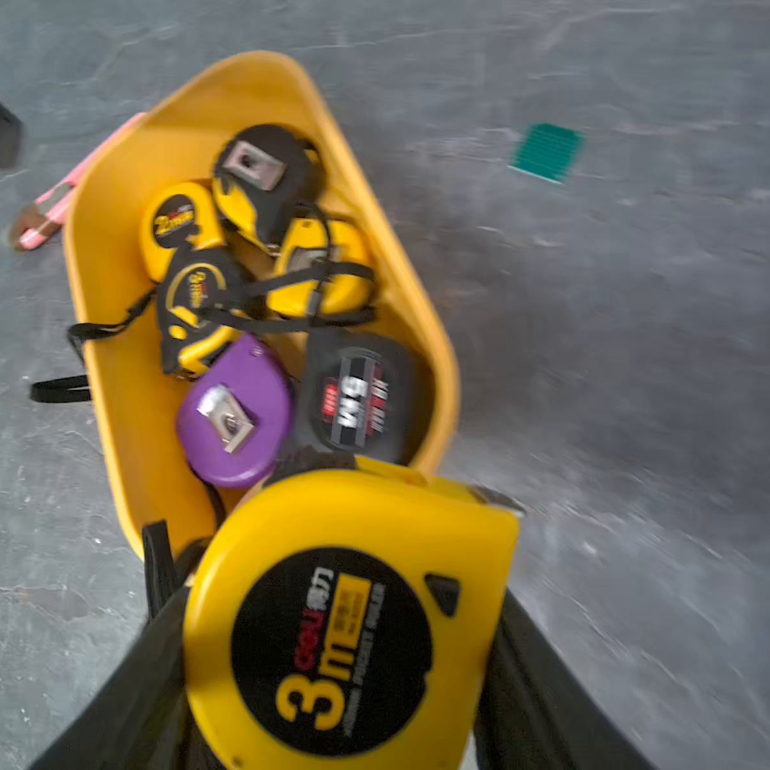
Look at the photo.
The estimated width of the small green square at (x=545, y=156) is 0.029 m.
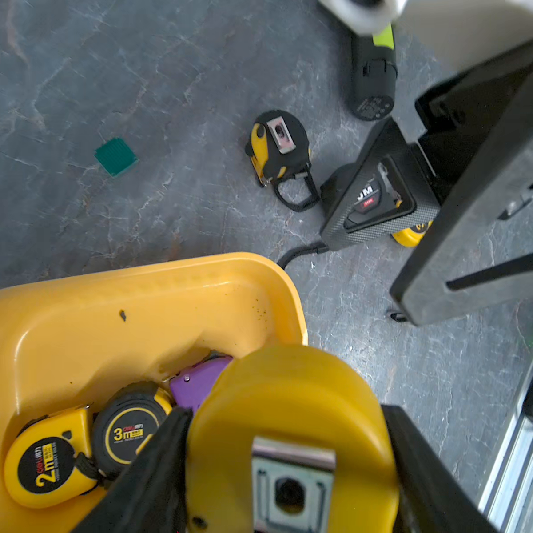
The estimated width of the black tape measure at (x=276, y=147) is 0.058 m.
